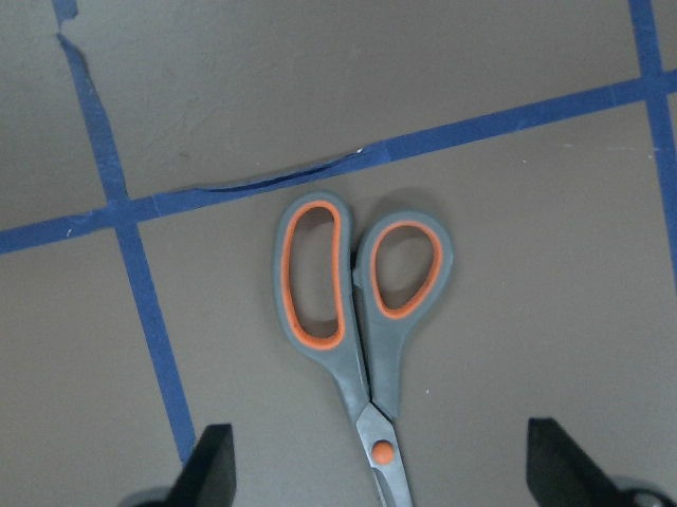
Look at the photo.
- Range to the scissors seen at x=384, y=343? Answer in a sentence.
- Seen from the camera, the scissors seen at x=384, y=343 lie at a depth of 8.4 in.
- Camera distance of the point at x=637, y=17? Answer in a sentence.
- The distance from the camera to the point at x=637, y=17 is 8.3 in.
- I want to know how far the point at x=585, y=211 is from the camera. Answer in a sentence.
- The distance from the camera to the point at x=585, y=211 comes out to 8.7 in.
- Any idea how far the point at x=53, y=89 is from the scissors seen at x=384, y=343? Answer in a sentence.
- The distance of the point at x=53, y=89 from the scissors seen at x=384, y=343 is about 7.0 in.
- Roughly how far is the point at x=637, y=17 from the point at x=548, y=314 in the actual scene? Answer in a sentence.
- A string stretched from the point at x=637, y=17 to the point at x=548, y=314 would measure 5.3 in.
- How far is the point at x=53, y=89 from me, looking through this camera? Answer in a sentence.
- Seen from the camera, the point at x=53, y=89 lies at a depth of 8.2 in.
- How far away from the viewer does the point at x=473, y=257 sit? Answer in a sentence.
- From the viewpoint of this photo, the point at x=473, y=257 is 8.7 in away.
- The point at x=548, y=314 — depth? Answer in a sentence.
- In camera coordinates, the point at x=548, y=314 has a depth of 8.9 in.
